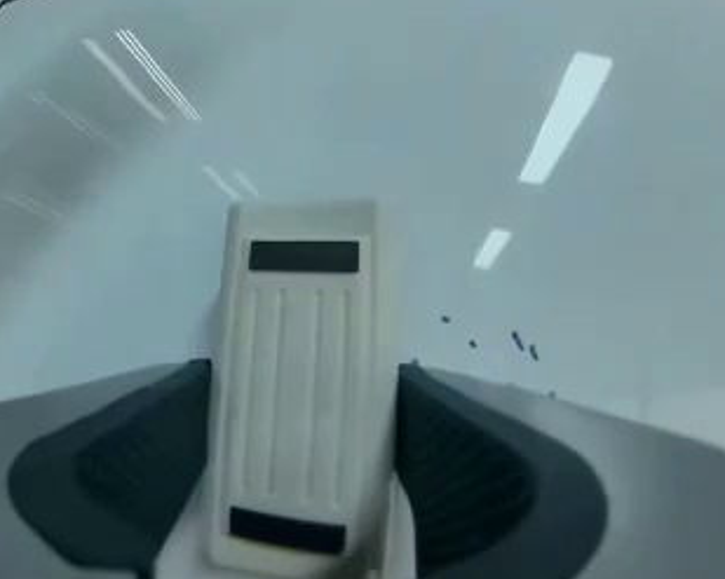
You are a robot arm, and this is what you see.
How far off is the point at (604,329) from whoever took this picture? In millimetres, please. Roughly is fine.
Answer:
approximately 119 mm
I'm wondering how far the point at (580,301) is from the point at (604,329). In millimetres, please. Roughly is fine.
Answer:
approximately 13 mm
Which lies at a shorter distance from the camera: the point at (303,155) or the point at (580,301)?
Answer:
the point at (580,301)
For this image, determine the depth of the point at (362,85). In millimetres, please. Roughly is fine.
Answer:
approximately 155 mm
